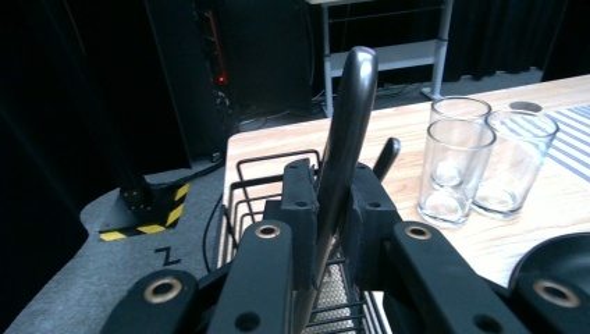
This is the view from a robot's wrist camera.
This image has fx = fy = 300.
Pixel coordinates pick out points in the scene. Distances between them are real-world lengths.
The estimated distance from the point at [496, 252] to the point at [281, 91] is 1674 mm.
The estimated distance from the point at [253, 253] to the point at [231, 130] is 1788 mm.
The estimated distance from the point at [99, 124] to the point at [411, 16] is 1887 mm.
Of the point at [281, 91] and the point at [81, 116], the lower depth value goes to the point at [81, 116].
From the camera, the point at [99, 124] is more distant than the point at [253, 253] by 1083 mm.
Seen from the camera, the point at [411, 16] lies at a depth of 1947 mm.
